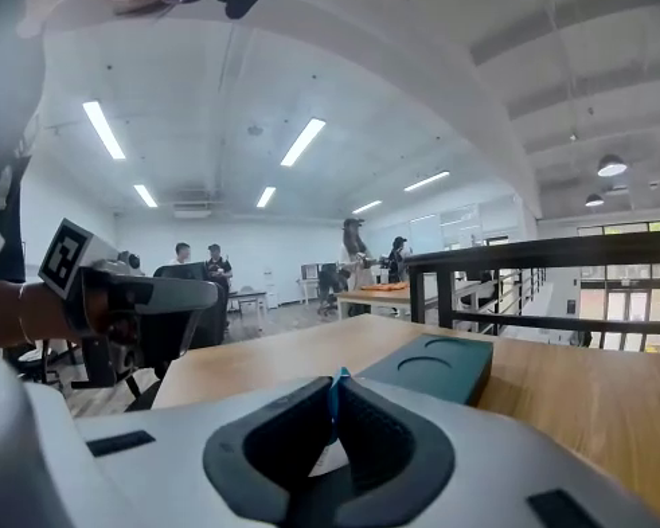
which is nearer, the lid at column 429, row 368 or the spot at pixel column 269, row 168 lid at column 429, row 368
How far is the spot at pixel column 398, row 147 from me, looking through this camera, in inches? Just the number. 167.9
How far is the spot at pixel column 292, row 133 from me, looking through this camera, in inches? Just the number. 141.1
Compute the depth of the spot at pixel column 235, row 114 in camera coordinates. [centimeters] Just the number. 278.1
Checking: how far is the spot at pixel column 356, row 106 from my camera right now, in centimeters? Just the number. 302.3
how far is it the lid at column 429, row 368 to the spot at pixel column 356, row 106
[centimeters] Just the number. 398.4
